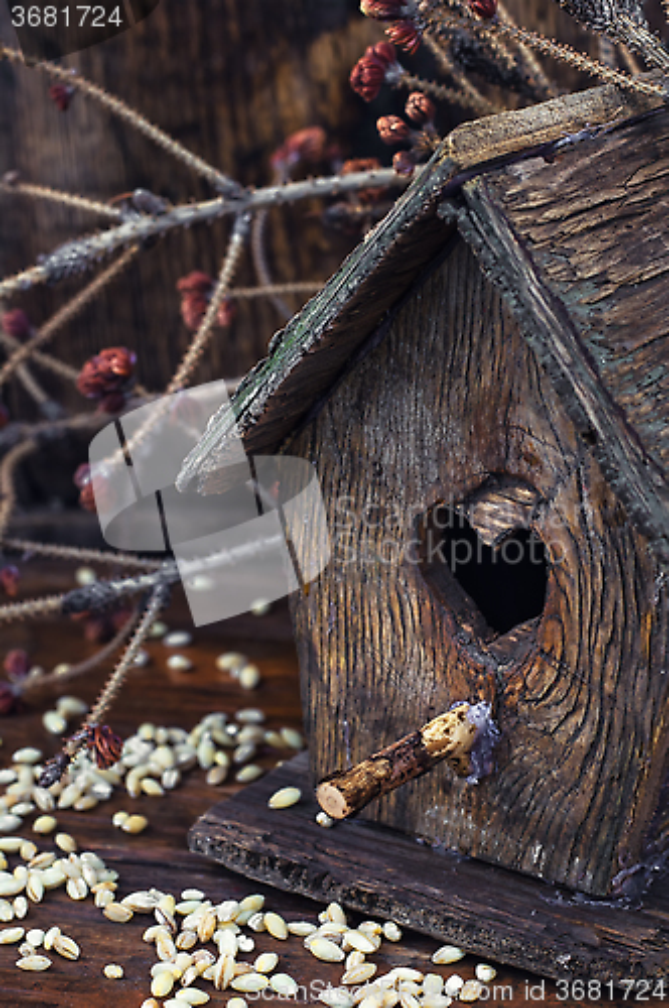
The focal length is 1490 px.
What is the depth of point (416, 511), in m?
0.349
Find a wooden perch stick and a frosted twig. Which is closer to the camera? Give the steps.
Wooden perch stick: pixel (402, 763), depth ≈ 33.3 cm
Frosted twig: pixel (127, 658), depth ≈ 40.7 cm
Compare the depths: 33.3 < 40.7
Closer: wooden perch stick
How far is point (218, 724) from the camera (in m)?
0.451
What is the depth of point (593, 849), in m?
0.339
